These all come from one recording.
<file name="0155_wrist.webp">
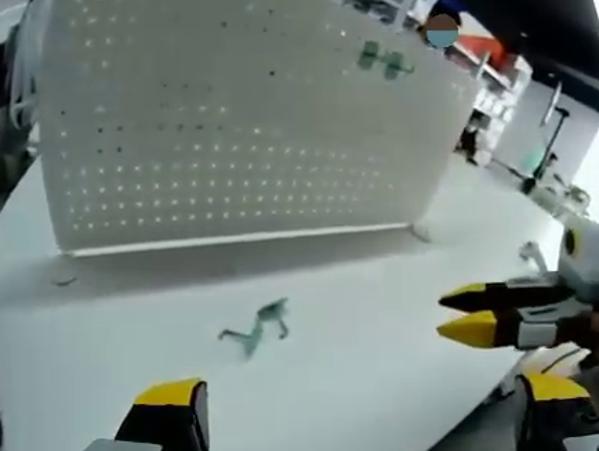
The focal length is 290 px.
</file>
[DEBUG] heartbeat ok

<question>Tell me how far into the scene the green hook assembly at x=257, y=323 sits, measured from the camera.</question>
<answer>That's 33.6 centimeters.</answer>
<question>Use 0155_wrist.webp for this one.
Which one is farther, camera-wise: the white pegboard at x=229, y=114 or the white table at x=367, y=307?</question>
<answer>the white table</answer>
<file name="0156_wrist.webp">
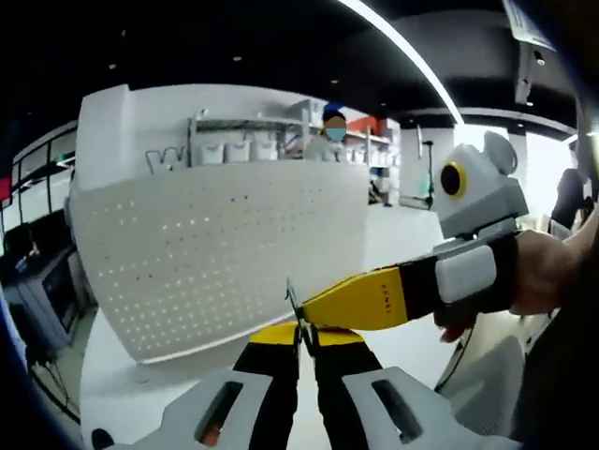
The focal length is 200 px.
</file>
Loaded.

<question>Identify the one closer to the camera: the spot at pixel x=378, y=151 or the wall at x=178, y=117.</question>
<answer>It's the wall at x=178, y=117.</answer>
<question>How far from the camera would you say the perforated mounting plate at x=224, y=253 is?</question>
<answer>It's roughly 34.7 centimeters from the lens.</answer>
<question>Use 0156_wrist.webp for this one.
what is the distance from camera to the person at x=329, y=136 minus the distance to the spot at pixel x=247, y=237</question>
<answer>By about 129.8 centimeters.</answer>
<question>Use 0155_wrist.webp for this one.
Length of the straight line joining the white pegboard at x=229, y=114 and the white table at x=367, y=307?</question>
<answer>31.8 centimeters or so.</answer>
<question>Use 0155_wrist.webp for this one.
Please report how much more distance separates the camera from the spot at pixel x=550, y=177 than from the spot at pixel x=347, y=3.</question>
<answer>50.0 centimeters behind.</answer>
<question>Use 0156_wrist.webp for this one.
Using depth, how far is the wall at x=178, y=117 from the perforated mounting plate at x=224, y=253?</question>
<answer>The distance is about 270.0 centimeters.</answer>
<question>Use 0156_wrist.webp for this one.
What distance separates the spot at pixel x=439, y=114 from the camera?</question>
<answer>Estimated at 347.0 centimeters.</answer>
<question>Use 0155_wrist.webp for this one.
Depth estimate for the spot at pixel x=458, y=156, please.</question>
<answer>170.8 centimeters or so.</answer>
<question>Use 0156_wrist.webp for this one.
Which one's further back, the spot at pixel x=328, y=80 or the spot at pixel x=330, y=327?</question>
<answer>the spot at pixel x=328, y=80</answer>
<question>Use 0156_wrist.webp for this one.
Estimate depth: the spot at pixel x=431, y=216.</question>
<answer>Close to 140.8 centimeters.</answer>
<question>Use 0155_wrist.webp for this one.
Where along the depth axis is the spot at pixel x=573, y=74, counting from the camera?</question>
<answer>About 255.2 centimeters from the camera.</answer>
